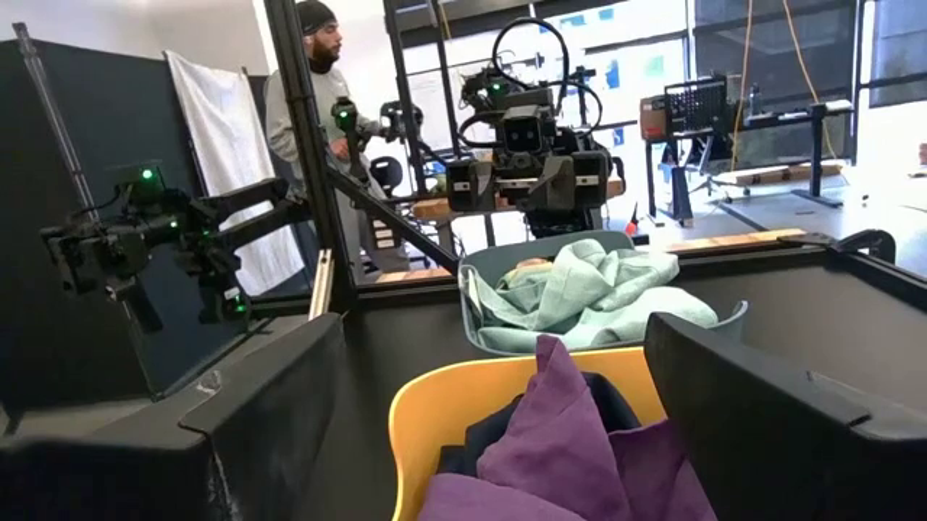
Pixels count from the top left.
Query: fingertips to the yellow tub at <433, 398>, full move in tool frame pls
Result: 27 millimeters to the left / 111 millimeters down / 126 millimeters forward.
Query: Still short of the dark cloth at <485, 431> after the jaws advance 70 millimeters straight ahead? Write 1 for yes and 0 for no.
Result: 1
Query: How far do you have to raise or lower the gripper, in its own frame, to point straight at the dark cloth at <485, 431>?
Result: 116 millimeters down.
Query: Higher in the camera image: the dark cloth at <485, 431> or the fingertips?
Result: The fingertips.
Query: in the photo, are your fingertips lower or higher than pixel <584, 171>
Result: Lower.
